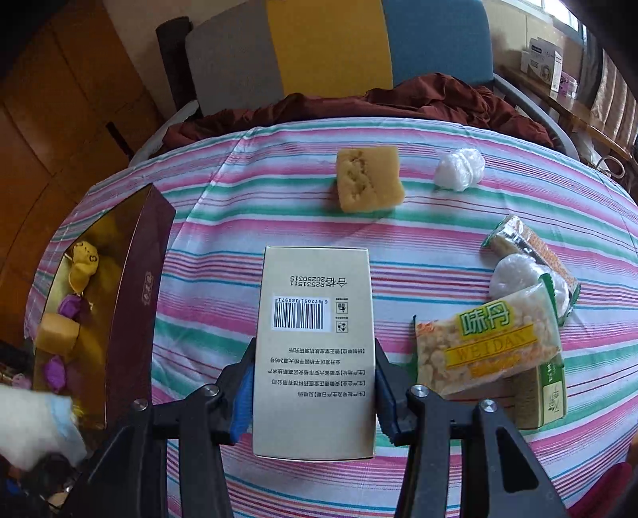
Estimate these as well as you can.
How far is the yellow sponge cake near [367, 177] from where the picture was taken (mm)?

The camera is 197 mm from the yellow sponge cake near [367, 177].

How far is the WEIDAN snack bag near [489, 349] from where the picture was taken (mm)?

The camera is 108 mm from the WEIDAN snack bag near [489, 349].

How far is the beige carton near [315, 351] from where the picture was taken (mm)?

The camera is 98 mm from the beige carton near [315, 351].

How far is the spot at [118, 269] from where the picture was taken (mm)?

The camera is 258 mm from the spot at [118, 269].

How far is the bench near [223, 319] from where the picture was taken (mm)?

The camera is 185 mm from the bench near [223, 319].

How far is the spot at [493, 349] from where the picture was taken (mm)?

The camera is 106 mm from the spot at [493, 349].

